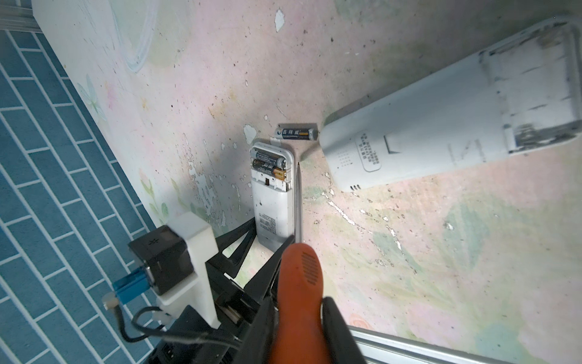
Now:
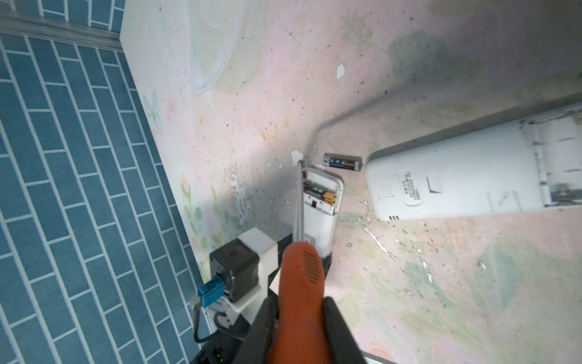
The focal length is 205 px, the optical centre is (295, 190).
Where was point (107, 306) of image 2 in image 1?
[81, 319]
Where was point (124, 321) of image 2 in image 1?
[104, 330]
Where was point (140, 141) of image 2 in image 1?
[87, 137]
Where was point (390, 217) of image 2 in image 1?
[351, 187]
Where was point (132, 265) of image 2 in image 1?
[103, 274]
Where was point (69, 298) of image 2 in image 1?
[34, 319]
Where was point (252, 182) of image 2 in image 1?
[210, 167]
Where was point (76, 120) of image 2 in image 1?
[0, 121]
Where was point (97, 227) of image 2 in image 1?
[52, 240]
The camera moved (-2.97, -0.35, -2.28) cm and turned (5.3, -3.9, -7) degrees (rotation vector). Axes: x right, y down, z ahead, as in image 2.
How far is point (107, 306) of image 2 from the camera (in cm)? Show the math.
Match in image 1: (81, 319)
Lens distortion: small, but non-square pixels can throw off triangulation
Depth by eye ≈ 49.9 cm
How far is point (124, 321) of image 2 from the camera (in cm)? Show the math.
Match in image 1: (104, 330)
Lens distortion: small, but non-square pixels can throw off triangulation
Depth by eye ≈ 51.5 cm
